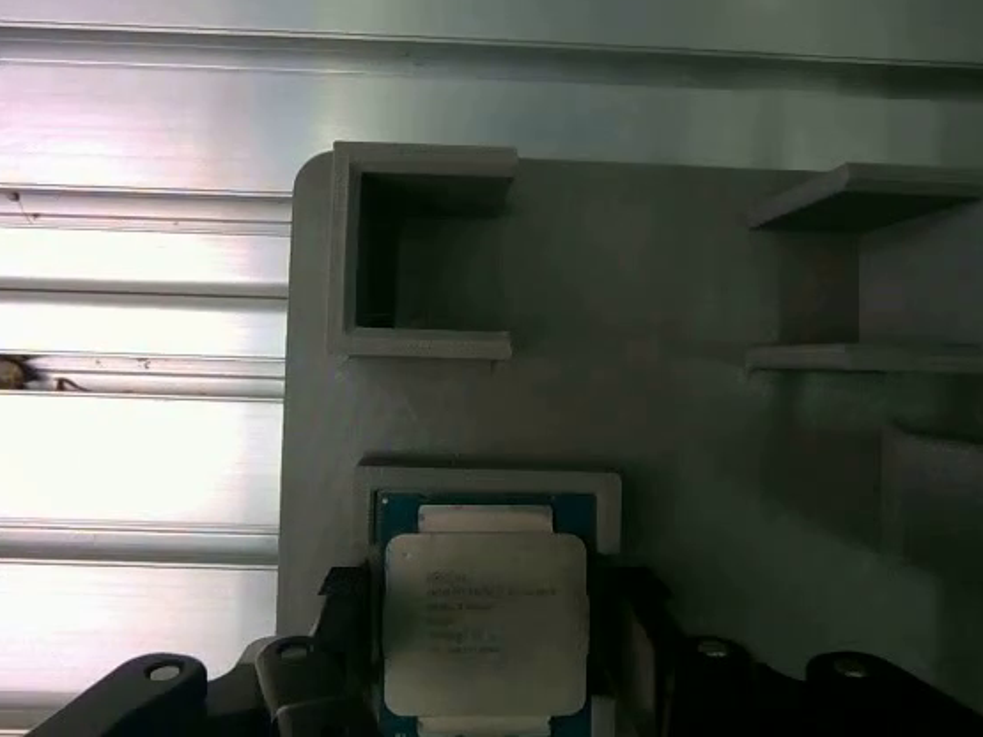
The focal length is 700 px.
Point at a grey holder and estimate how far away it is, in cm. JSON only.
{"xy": [406, 201], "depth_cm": 14.8}
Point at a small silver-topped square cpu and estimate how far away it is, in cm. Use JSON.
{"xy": [486, 635], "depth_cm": 14.5}
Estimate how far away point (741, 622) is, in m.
0.163
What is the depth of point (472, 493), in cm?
15.0
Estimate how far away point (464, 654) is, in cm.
14.5
